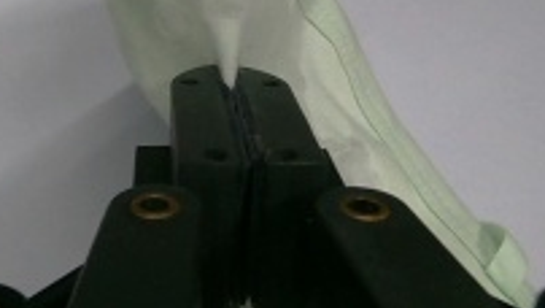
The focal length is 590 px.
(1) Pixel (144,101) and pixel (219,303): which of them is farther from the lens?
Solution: Pixel (144,101)
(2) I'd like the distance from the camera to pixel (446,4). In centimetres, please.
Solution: Approximately 24.4 centimeters
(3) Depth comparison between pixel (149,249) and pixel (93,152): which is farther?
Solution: Pixel (93,152)
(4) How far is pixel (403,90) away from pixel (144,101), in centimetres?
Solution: Approximately 9.4 centimeters
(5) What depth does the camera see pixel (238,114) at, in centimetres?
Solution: Approximately 10.3 centimeters
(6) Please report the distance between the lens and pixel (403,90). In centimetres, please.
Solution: Approximately 21.6 centimeters
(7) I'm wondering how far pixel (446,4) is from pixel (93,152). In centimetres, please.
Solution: Approximately 15.7 centimeters
